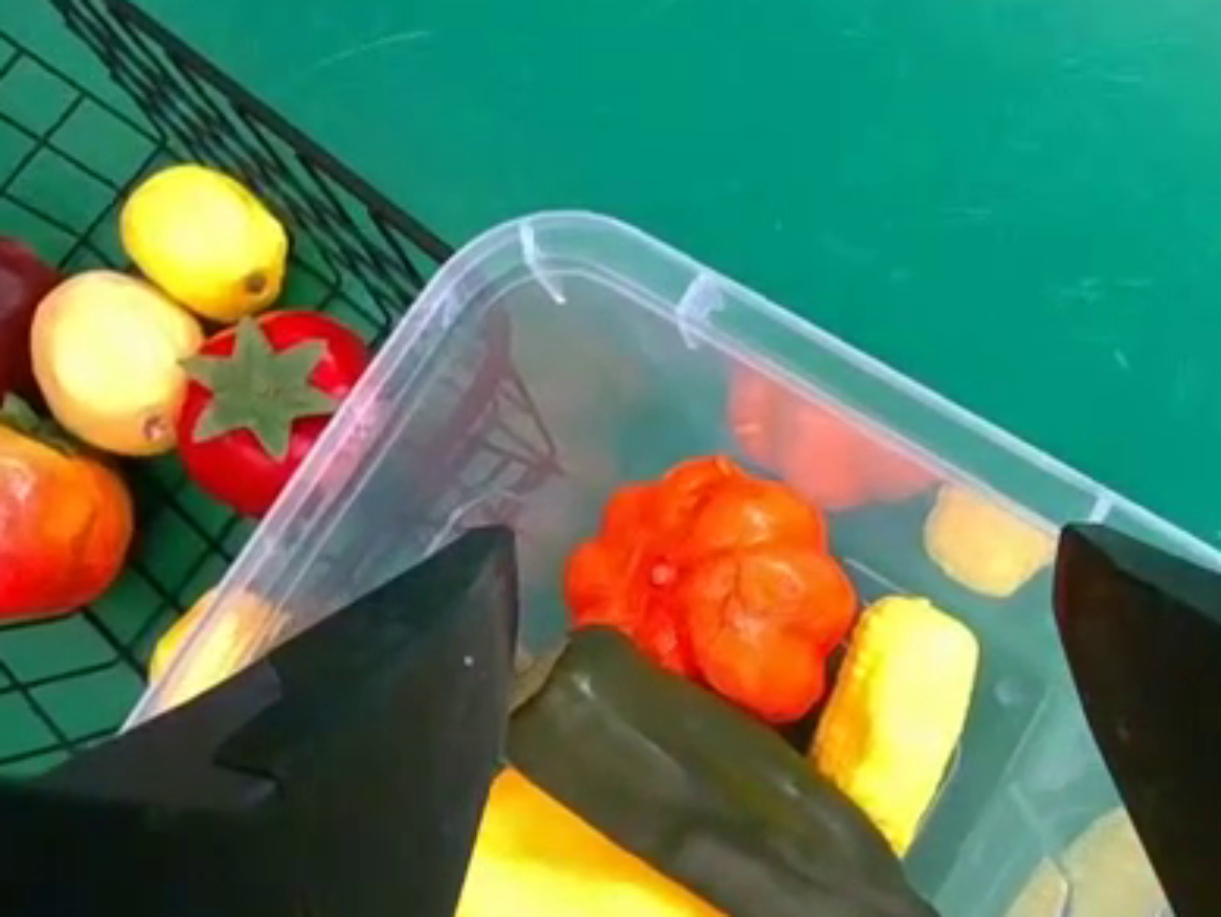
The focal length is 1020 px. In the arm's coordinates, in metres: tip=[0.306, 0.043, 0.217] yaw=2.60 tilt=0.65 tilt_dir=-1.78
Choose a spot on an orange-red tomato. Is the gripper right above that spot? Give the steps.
Orange-red tomato: pixel (704, 582)
Where the gripper would land: (903, 621)
Error right in the picture ≈ -0.045 m
Error up in the picture ≈ 0.009 m
Picture right, in the arm's axes = (cos(yaw), sin(yaw)) = (cos(2.60), sin(2.60)) = (-0.857, 0.516)
Picture up, in the arm's axes = (-sin(yaw), cos(yaw)) = (-0.516, -0.857)
Move = error right * picture right + error up * picture up = -0.045 * (-0.857, 0.516) + 0.009 * (-0.516, -0.857) = (0.034, -0.031) m
Goal = tip + move = (0.306, 0.043) + (0.034, -0.031) = (0.340, 0.012) m
Length of the move = sqrt(0.034^2 + (-0.031)^2) = 0.046 m
Lined up (within 0.02 m)? 0.046 >= 0.02, so no
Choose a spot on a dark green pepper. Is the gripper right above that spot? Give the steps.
Dark green pepper: pixel (692, 752)
Where the gripper would land: (903, 621)
Error right in the picture ≈ -0.042 m
Error up in the picture ≈ -0.029 m
Picture right, in the arm's axes = (cos(yaw), sin(yaw)) = (cos(2.60), sin(2.60)) = (-0.857, 0.516)
Picture up, in the arm's axes = (-sin(yaw), cos(yaw)) = (-0.516, -0.857)
Move = error right * picture right + error up * picture up = -0.042 * (-0.857, 0.516) + (-0.029) * (-0.516, -0.857) = (0.051, 0.003) m
Goal = tip + move = (0.306, 0.043) + (0.051, 0.003) = (0.357, 0.046) m
Length of the move = sqrt(0.051^2 + 0.003^2) = 0.051 m
Lined up (within 0.02 m)? 0.051 >= 0.02, so no
